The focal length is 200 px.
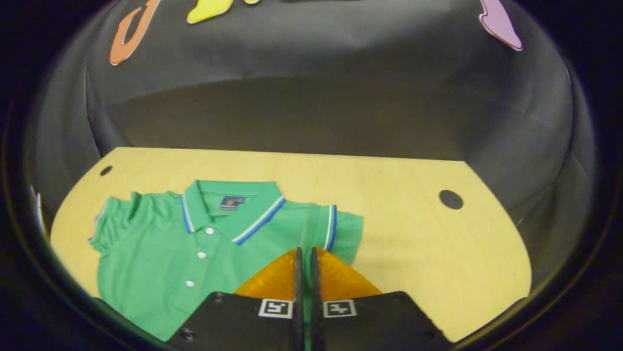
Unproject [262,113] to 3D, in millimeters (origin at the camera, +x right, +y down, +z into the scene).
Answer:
(-89, -127, 321)

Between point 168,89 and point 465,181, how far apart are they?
26.91 inches

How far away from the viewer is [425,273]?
0.18 meters

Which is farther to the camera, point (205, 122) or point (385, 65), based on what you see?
point (205, 122)

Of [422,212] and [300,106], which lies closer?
[422,212]

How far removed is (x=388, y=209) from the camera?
27.0 centimetres

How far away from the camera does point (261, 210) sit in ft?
0.85

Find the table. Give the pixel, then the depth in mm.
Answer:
(403, 232), 234 mm

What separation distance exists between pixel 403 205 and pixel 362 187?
0.257 ft

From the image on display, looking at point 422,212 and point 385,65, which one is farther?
point 422,212

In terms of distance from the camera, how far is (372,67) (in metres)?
0.23

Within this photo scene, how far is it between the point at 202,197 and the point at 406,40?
0.41 meters

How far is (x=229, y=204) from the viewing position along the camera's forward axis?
0.26 metres

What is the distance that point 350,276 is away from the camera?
0.320 ft

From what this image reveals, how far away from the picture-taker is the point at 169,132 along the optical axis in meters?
0.37

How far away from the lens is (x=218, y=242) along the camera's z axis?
208 millimetres

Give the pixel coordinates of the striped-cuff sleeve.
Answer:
[342,232]

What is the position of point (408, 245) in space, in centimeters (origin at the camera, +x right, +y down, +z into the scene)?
(12.9, 10.7, 21.5)

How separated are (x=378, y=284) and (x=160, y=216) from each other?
324mm
